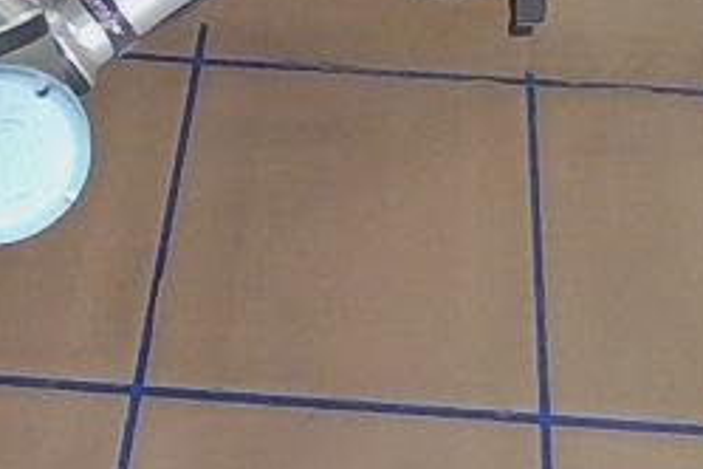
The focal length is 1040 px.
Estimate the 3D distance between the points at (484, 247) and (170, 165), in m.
0.358
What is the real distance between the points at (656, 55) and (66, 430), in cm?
79.1
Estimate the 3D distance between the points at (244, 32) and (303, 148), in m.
0.184
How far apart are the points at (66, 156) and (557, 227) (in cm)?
64.1
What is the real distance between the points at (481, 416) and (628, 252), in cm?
24.5
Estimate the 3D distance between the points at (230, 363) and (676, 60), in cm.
64.0
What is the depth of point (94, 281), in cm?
108.9
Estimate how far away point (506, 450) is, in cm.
98.8
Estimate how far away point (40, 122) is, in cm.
62.6
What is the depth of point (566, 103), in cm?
122.2
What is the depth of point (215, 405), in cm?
101.3
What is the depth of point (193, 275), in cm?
109.2
